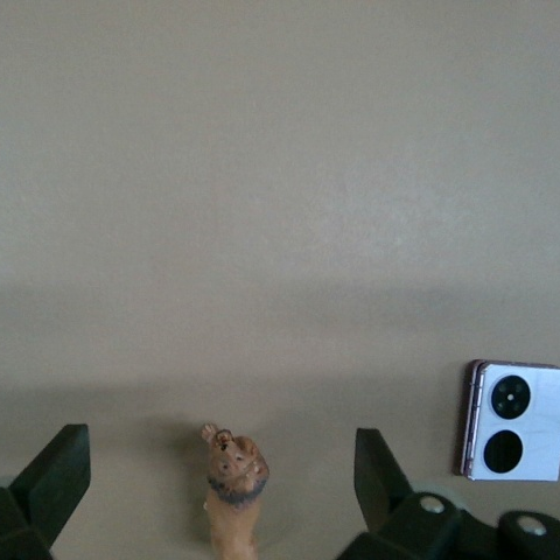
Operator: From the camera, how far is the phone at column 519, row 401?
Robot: 32.1 centimetres
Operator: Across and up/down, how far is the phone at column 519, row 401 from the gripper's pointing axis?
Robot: right 20.2 centimetres, down 3.5 centimetres
